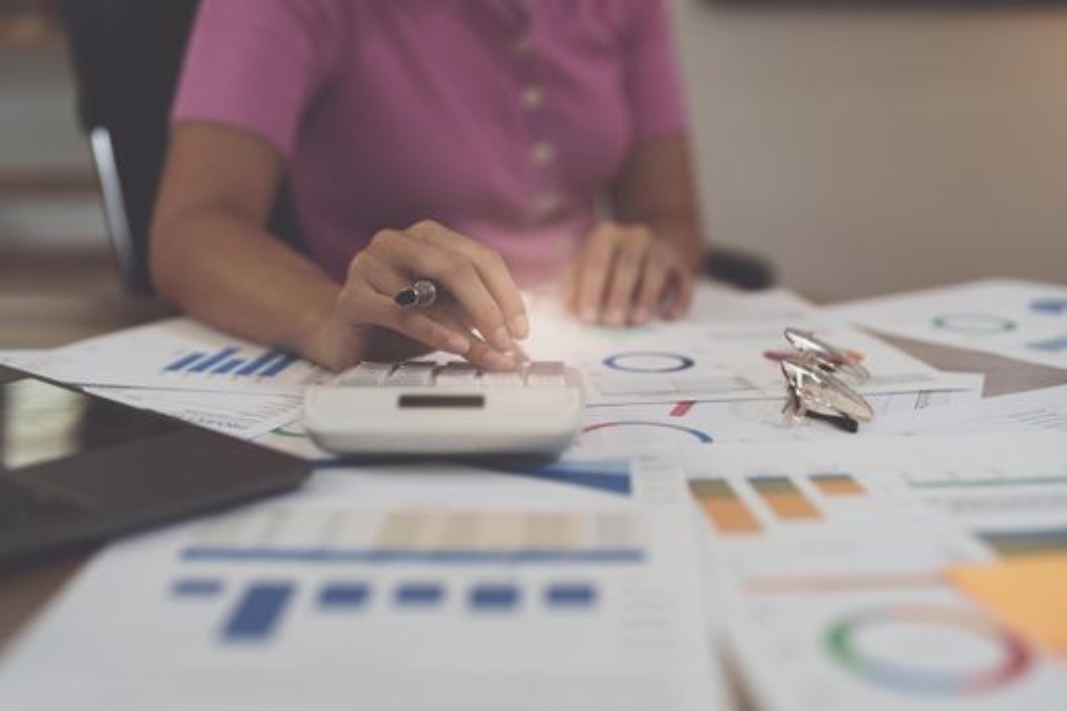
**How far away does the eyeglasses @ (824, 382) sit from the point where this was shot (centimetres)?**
Approx. 88.0 centimetres.

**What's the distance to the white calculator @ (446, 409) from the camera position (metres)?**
Approx. 0.785 metres.

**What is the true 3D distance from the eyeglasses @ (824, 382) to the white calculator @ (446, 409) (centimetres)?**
Approx. 21.8 centimetres.

